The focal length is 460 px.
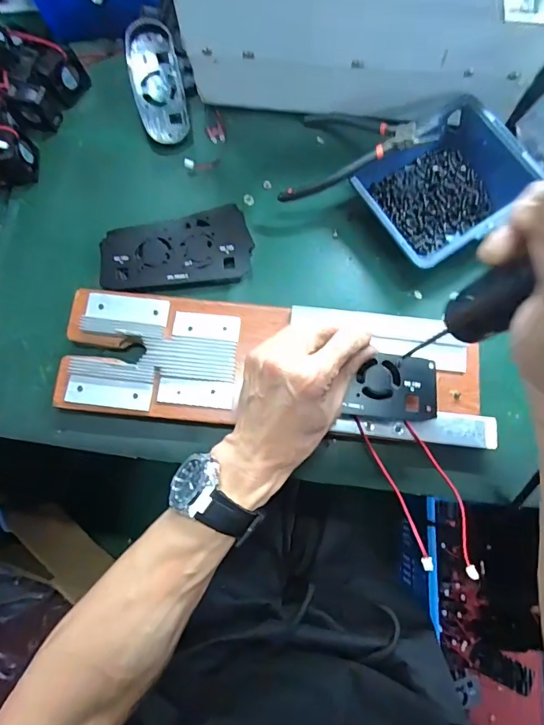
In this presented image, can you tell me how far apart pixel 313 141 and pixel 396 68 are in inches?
4.19

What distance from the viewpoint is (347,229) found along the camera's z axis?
0.464m

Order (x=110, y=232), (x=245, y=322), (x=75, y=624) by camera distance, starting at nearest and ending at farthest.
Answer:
1. (x=75, y=624)
2. (x=245, y=322)
3. (x=110, y=232)

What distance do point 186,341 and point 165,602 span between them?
210 mm

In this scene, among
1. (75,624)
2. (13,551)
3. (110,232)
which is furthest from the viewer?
(13,551)

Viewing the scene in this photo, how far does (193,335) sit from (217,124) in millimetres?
241

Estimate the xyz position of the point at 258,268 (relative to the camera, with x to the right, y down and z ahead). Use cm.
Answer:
(-1.4, -9.3, 45.1)

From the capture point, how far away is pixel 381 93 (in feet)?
1.414

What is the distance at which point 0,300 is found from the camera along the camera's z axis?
0.448 m

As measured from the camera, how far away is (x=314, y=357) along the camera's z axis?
32.4cm

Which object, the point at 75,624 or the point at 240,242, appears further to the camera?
the point at 240,242

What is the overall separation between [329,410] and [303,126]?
1.066 ft

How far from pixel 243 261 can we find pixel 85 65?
29.1 cm

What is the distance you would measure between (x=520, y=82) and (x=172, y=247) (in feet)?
1.148

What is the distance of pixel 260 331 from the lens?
1.368ft

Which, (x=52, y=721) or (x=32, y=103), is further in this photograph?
(x=32, y=103)

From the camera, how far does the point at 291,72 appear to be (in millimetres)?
428

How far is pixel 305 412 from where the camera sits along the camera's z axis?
1.050 ft

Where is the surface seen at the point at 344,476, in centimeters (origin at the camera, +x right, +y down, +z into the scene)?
(6.5, 10.3, 41.3)

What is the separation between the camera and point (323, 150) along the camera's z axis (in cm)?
48.7

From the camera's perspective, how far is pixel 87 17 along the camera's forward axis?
19.14 inches

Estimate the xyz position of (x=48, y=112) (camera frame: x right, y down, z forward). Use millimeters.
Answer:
(-227, -254, 464)

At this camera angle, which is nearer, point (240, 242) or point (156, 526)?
point (156, 526)
